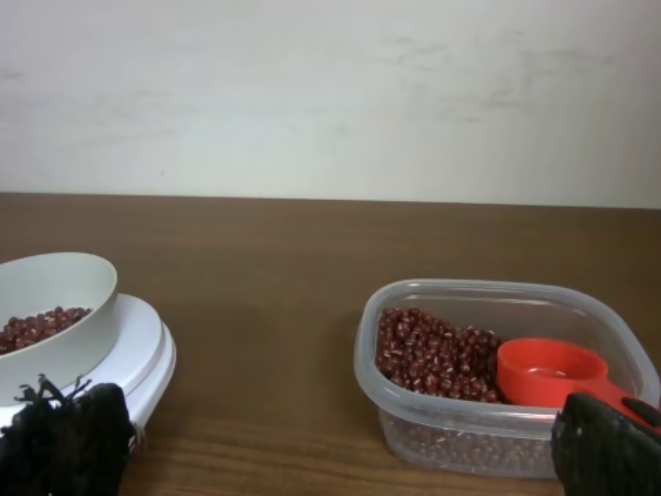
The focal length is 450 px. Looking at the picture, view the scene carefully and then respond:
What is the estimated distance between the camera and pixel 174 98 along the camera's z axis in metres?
0.607

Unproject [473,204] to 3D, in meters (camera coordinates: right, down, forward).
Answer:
(0.195, -0.059, 0.603)

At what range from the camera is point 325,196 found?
0.639 metres

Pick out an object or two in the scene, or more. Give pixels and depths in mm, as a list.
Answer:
- tub [462, 448]: 246 mm

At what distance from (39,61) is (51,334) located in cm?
47.5

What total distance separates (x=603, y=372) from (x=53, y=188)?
0.759 metres

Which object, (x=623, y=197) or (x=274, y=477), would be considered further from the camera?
(x=623, y=197)

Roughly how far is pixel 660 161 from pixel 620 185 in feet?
0.167

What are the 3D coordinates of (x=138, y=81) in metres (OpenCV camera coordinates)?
(-0.257, -0.222, 0.605)

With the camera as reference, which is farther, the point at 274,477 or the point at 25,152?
the point at 25,152

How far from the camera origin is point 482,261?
0.474 metres

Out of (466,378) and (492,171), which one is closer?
(466,378)

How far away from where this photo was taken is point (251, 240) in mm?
534

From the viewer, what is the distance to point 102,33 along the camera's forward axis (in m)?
0.582

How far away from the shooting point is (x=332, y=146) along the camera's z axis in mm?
603

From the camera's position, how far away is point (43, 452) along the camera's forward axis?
0.071m

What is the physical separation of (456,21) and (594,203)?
297 millimetres

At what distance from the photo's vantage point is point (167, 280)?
46.5 cm
